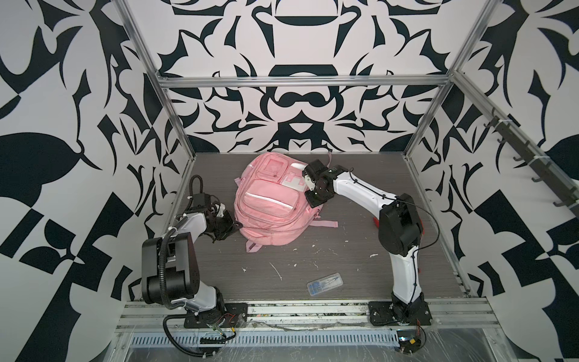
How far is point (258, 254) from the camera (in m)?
0.894
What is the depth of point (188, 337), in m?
0.716
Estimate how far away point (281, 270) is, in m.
0.854
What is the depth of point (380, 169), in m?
1.215
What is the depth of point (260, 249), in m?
0.896
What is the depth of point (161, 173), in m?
1.007
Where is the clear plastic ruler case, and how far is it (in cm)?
(314, 287), 79.9 cm
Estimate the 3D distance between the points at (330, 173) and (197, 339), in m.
0.663
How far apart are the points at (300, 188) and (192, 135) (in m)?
0.656
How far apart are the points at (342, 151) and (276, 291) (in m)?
0.804
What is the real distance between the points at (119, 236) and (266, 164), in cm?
61.5
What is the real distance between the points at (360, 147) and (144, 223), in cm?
108.9
